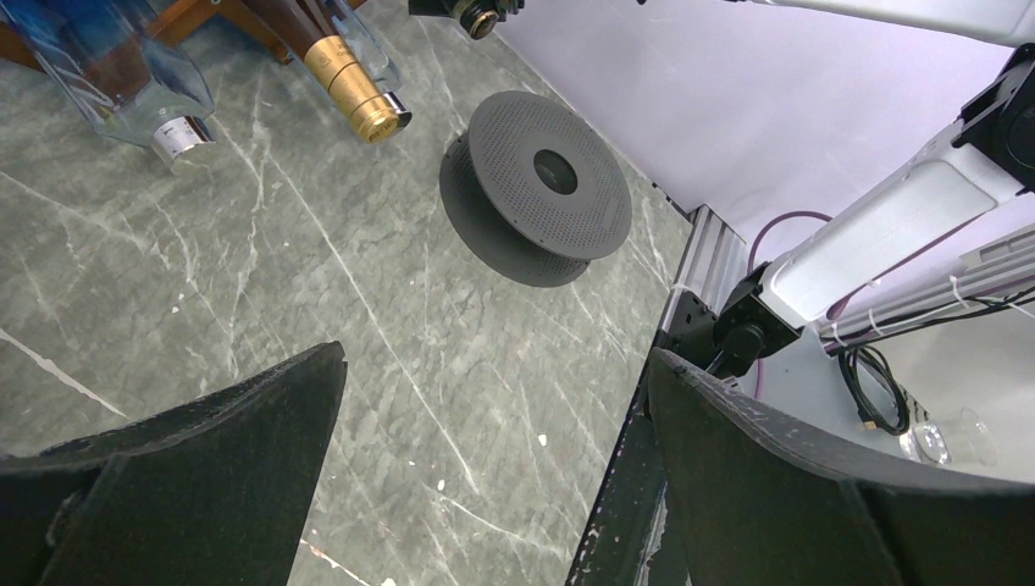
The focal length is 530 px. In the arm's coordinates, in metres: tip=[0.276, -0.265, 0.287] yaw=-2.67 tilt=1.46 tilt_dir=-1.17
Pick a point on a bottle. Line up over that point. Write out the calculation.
Bottle: at (131, 79)
Where the gripper would land: (301, 505)
Offset right in the picture ~ -0.163 m
Offset up in the picture ~ 0.204 m
Picture right, in the arm's axes = (cos(yaw), sin(yaw)) = (cos(-2.67), sin(-2.67)) = (-0.891, -0.454)
Picture up, in the arm's axes = (-sin(yaw), cos(yaw)) = (0.454, -0.891)
Move = offset right * picture right + offset up * picture up = -0.163 * (-0.891, -0.454) + 0.204 * (0.454, -0.891) = (0.238, -0.108) m
Goal = tip + move = (0.276, -0.265) + (0.238, -0.108) = (0.514, -0.373) m
Length of the move = sqrt(0.238**2 + (-0.108)**2) = 0.261 m
Lined up already (within 0.02 m)? 0.261 >= 0.02, so no
